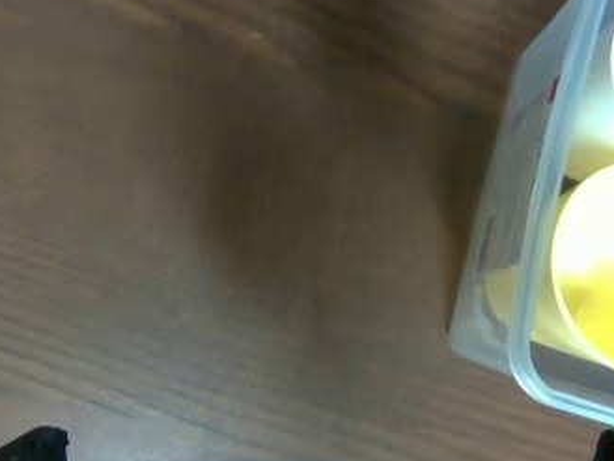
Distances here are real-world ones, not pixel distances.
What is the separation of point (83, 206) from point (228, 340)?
0.091 m

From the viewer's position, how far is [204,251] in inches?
11.20

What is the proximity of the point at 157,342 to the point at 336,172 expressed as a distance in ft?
0.381

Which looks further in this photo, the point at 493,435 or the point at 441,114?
the point at 441,114

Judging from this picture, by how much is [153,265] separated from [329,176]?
9.3 cm

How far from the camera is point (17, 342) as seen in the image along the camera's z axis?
26.9 centimetres

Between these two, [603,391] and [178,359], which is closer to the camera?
[178,359]

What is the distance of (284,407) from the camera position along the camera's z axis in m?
0.278

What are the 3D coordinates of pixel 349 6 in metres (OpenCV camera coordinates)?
(0.022, -0.114, 0.311)

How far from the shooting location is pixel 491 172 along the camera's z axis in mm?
300

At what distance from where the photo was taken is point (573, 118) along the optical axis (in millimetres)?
204

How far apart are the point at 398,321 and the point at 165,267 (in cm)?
11.3

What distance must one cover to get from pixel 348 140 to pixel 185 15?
0.328 feet

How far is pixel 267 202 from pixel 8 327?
12.9 centimetres

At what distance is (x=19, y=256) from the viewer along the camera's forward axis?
275mm

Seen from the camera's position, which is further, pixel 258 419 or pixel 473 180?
pixel 473 180

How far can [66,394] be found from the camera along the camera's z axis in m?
0.268

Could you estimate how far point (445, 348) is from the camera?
0.291m

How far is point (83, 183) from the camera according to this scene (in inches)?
11.13

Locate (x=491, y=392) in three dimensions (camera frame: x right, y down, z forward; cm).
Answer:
(9.0, 7.9, 29.0)

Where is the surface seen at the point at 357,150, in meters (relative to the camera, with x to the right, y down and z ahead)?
(0.025, -0.039, 0.300)
